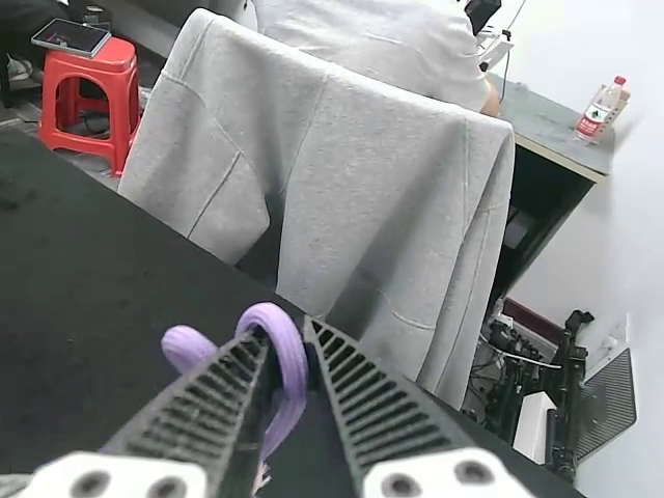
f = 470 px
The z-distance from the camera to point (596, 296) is 1.72 meters.
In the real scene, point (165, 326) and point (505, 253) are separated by 1.74 meters, point to point.
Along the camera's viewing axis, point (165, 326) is 0.50 meters out.
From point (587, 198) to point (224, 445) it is 1.87 meters.
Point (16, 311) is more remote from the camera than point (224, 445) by 0.38 meters.
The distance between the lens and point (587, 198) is 1.68 meters.
